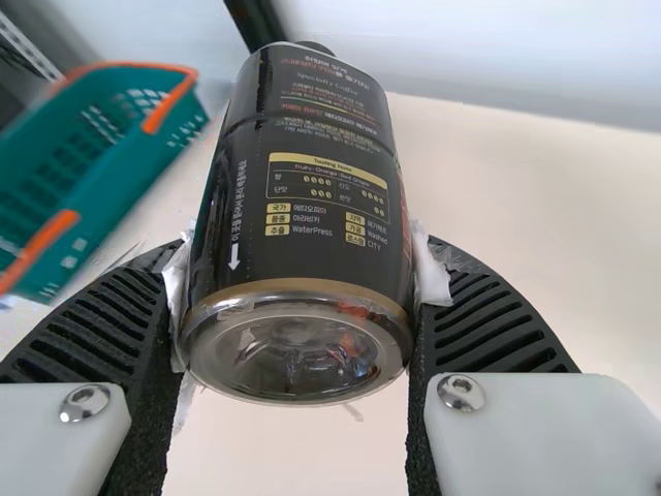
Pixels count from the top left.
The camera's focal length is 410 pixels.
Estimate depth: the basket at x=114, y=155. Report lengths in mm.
466

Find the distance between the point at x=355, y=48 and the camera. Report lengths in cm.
49.9

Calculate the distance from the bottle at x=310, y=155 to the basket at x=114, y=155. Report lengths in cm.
44.9

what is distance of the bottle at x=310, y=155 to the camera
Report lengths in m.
0.101

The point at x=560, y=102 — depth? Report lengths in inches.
15.9

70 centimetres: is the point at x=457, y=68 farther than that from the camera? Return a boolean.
False

